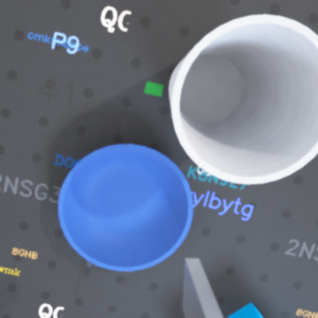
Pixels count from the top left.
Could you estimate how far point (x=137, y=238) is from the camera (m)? 0.27 m
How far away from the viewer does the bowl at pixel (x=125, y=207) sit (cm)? 27 cm
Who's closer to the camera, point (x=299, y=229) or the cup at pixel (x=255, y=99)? The cup at pixel (x=255, y=99)
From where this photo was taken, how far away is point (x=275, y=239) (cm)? 29 cm
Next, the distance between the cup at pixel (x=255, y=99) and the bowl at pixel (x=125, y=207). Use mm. 108 mm
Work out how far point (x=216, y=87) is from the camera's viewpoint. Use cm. 26 cm
